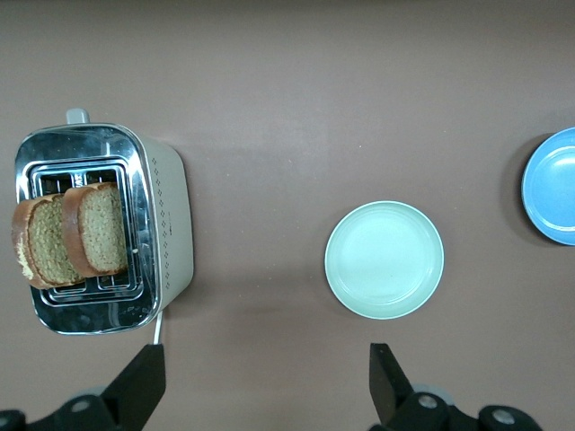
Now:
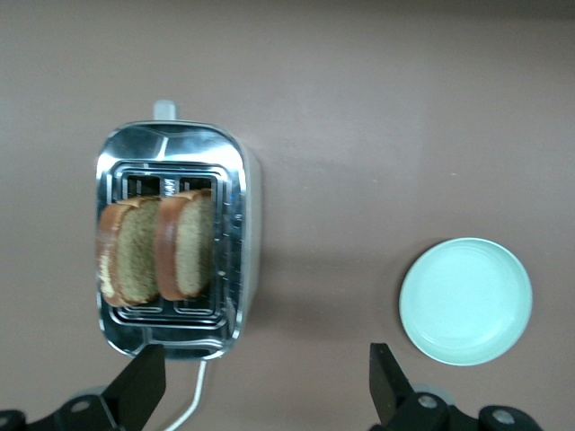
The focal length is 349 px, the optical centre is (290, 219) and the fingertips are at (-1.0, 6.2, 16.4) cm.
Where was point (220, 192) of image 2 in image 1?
[124, 180]
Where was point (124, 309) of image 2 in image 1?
[52, 292]
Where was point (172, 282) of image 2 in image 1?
[83, 259]
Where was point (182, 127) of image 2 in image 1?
[84, 128]
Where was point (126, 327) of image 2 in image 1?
[57, 308]
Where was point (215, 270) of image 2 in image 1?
[129, 249]
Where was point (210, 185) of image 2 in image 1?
[116, 176]
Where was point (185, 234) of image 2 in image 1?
[93, 218]
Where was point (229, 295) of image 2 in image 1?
[144, 269]
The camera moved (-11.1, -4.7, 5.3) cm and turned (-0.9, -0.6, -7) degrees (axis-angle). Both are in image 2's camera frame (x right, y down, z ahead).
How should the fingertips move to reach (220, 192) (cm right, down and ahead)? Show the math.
Match in image 1: (124, 180)
Lens distortion: small
Corrected for the turn = (124, 180) rotated by (0.9, 0.6, 7) degrees = (134, 155)
Shift in x = 134 − 220 = -86 px
Pixels from centre = 134 − 290 = -156 px
Depth = (focal length × move right − pixels from centre × move ahead) / shift = (349 × (-11.1) − (-156) × 5.3) / (-86) = (-3873.9 − (-826.8)) / (-86) = -3047.1 / (-86) = 35.4 cm
Right of the camera = (x − centre x) × depth / focal length = (220 − 290) × 35.4 / 349 = -7.1 cm
Down from the camera = (y − centre y) × depth / focal length = (192 − 219) × 35.4 / 349 = -2.7 cm
Offset = (right, down, depth) − fingertips = (-7.1, -2.7, 35.4) − (-1.0, 6.2, 16.4) = (-6.1, -8.9, 19.0) cm
Is that point where the fingertips would close? no
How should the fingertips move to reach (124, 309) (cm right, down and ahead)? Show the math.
Match in image 1: (52, 292)
Lens distortion: small
Corrected for the turn = (52, 292) rotated by (0.9, 0.6, 7) degrees = (51, 257)
Shift in x = 51 − 124 = -73 px
Pixels from centre = 51 − 290 = -239 px
Depth = (focal length × move right − pixels from centre × move ahead) / shift = (349 × (-11.1) − (-239) × 5.3) / (-73) = (-3873.9 − (-1266.7)) / (-73) = -2607.2 / (-73) = 35.7 cm
Right of the camera ≈ -17.1 cm
Down from the camera ≈ 9.3 cm
Offset = (right, down, depth) − fingertips = (-17.1, 9.3, 35.7) − (-1.0, 6.2, 16.4) = (-16.1, 3.1, 19.3) cm
Is that point where the fingertips would close? no
